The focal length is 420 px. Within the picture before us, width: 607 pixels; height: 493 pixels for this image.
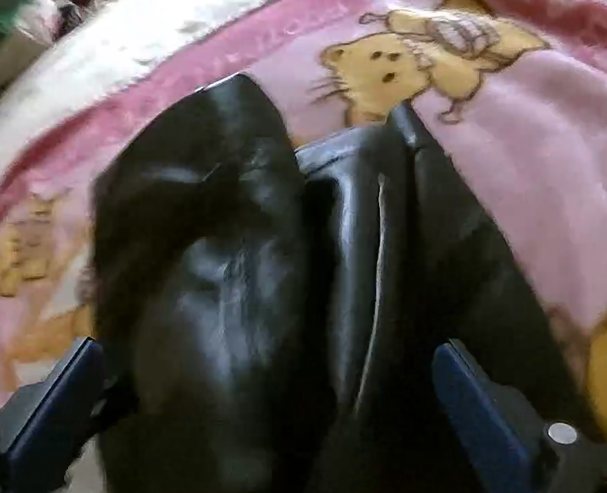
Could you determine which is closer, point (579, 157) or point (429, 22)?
point (579, 157)

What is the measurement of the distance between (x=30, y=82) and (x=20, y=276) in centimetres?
126.3

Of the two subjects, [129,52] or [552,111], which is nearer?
[552,111]

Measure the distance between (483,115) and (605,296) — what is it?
16.4 centimetres

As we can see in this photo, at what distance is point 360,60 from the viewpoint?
1.283 feet

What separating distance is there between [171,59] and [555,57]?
0.577 m

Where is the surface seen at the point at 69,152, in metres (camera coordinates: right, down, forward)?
(-0.386, -0.154, 0.612)

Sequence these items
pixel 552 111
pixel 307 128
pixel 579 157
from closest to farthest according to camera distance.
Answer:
1. pixel 579 157
2. pixel 552 111
3. pixel 307 128

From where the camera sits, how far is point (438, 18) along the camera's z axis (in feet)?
1.240

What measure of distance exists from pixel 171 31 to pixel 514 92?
2.414 ft

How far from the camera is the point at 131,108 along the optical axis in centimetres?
59.1

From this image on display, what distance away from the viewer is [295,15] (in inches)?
20.31

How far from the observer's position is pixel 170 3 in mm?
934

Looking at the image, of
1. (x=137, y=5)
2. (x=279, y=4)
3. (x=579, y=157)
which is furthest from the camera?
(x=137, y=5)

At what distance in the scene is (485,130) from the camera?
278 millimetres

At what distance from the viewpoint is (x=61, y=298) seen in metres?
0.397

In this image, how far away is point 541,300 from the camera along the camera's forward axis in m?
0.203

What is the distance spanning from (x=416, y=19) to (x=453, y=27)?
0.171 feet

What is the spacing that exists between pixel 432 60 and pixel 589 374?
11.49 inches

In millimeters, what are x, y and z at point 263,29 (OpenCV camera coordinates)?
(-51, -302, 532)

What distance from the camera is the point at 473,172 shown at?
265 mm

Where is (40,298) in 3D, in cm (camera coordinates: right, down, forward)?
(-30.2, 6.3, 42.0)

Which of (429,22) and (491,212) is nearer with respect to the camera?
(491,212)
